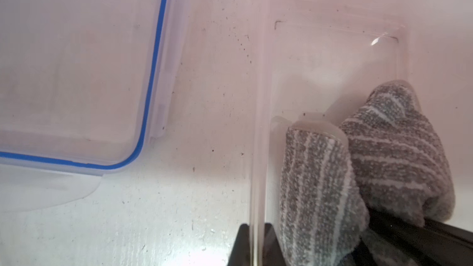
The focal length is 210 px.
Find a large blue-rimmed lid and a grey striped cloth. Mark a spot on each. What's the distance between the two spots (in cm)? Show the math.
Large blue-rimmed lid: pixel (57, 1), depth ≈ 13.9 cm
Grey striped cloth: pixel (393, 150), depth ≈ 13.2 cm
Difference in the image plane ≈ 23.5 cm
Depth difference = 13.9 − 13.2 = 0.7 cm
Straight-line distance = √(difference in the image plane² + depth difference²) = √(23.5² + 0.7²) = 23.5 cm
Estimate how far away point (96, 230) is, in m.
0.14
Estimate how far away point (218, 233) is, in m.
0.15
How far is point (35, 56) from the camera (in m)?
0.14
